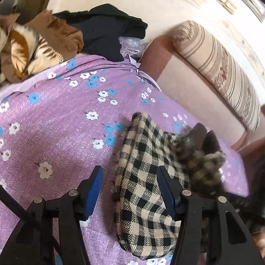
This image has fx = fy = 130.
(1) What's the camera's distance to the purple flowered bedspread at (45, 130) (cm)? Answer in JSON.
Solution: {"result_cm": 16.6}
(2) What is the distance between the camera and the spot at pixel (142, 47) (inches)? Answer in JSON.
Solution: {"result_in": 18.6}
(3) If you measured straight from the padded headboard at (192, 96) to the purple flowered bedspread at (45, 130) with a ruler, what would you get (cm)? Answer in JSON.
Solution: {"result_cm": 53.9}
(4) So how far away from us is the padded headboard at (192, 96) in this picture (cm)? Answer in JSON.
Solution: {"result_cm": 49.0}
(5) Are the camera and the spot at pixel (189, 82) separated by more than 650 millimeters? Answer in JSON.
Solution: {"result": false}
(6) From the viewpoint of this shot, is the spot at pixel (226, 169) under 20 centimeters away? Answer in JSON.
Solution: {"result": false}
